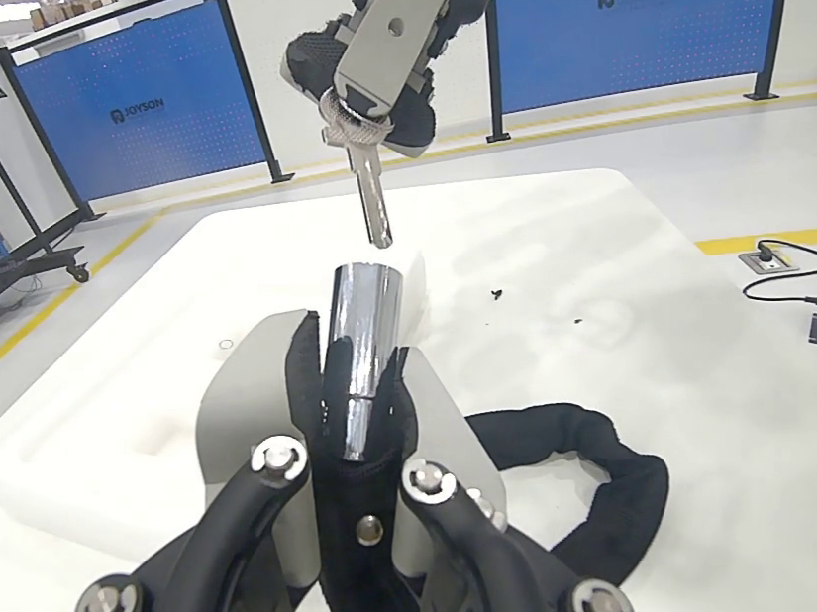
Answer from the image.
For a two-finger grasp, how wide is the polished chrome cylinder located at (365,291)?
0.6 inches
